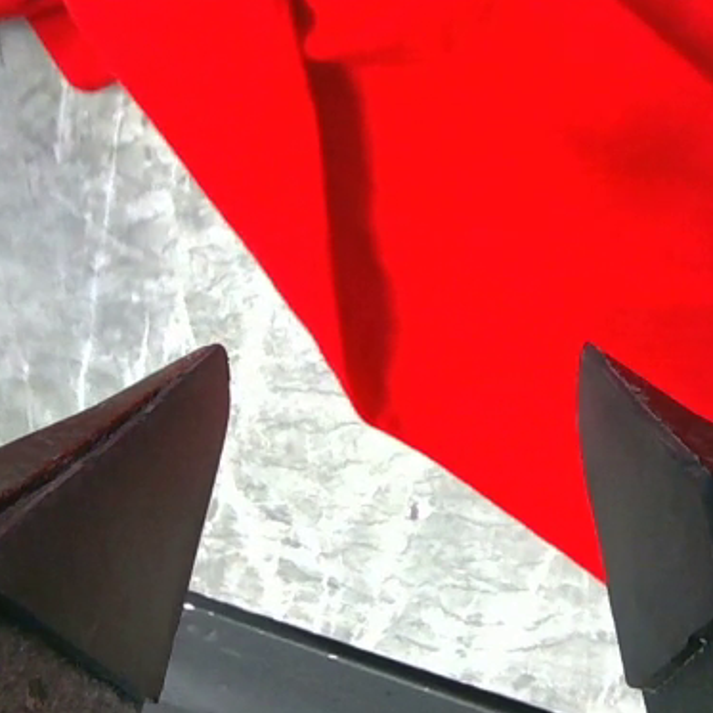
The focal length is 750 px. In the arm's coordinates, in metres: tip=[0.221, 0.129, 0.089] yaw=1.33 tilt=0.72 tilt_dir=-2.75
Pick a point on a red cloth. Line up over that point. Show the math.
Red cloth: pixel (522, 90)
Where the gripper would land: (534, 265)
Error right in the image ≈ -0.003 m
Error up in the image ≈ 0.049 m
Image right, in the arm's axes = (cos(yaw), sin(yaw)) = (cos(1.33), sin(1.33)) = (0.238, 0.971)
Image up, in the arm's axes = (-sin(yaw), cos(yaw)) = (-0.971, 0.238)
Move = error right × image right + error up × image up = -0.003 × (0.238, 0.971) + 0.049 × (-0.971, 0.238) = (-0.048, 0.009) m
Target = tip + move = (0.221, 0.129) + (-0.048, 0.009) = (0.173, 0.138) m
Length of the move = √((-0.048)² + 0.009²) = 0.049 m
Already lined up (within 0.02 m)? 0.049 ≥ 0.02, so no
